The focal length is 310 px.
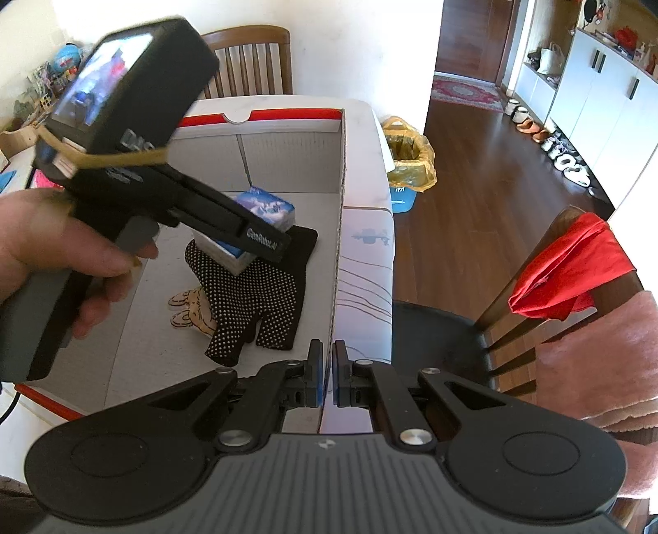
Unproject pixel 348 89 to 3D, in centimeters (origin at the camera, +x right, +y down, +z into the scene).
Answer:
(9.1, -73.3, 106.2)

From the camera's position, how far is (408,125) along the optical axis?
1163 millimetres

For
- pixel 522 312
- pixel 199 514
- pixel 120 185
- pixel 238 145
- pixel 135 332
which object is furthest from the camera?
pixel 522 312

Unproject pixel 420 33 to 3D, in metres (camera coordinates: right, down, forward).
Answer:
(0.342, -0.870, 0.817)

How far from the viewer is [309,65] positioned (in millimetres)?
980

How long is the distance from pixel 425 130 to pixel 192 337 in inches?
72.81

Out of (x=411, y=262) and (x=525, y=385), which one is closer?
(x=525, y=385)

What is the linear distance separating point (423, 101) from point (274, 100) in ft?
2.884

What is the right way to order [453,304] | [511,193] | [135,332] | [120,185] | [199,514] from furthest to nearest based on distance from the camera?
[511,193] → [453,304] → [135,332] → [120,185] → [199,514]

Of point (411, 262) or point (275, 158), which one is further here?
point (411, 262)

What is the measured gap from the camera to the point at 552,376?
31.3 centimetres

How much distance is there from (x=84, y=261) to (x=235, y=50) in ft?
3.714

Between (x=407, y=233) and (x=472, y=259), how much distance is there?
0.292 m

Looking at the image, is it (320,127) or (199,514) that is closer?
(199,514)

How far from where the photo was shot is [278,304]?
245mm

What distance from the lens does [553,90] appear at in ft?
4.778

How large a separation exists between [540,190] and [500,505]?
1.888m

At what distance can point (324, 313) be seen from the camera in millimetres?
250

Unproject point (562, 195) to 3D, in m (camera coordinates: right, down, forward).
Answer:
(1.404, -0.465, 1.382)

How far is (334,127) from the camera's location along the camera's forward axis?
0.825 feet

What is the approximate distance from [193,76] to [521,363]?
0.574m

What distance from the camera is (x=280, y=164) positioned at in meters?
0.290

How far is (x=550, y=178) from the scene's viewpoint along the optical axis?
146.1cm
